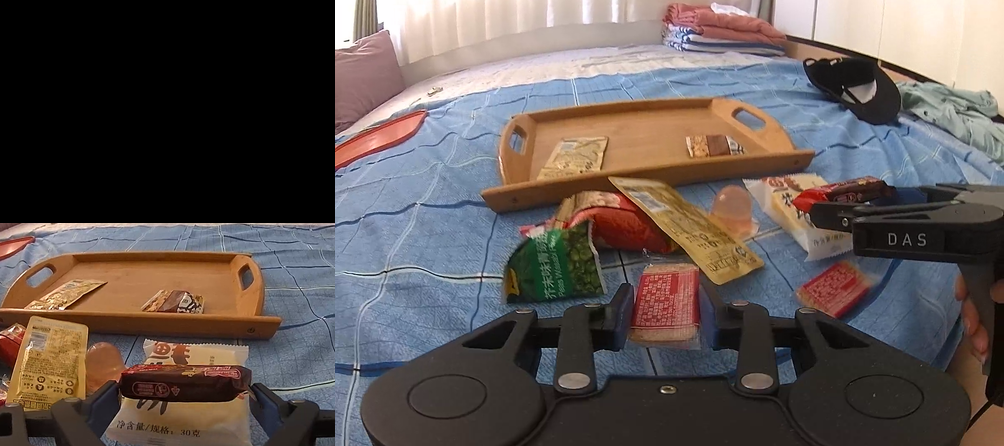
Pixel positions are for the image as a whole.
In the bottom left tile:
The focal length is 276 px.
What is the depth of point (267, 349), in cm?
26.7
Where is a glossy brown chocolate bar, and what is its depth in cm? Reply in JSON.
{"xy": [184, 382], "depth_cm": 12.8}
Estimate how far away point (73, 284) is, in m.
0.406
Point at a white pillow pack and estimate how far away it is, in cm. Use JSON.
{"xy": [184, 415], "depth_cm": 16.5}
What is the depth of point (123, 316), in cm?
28.4
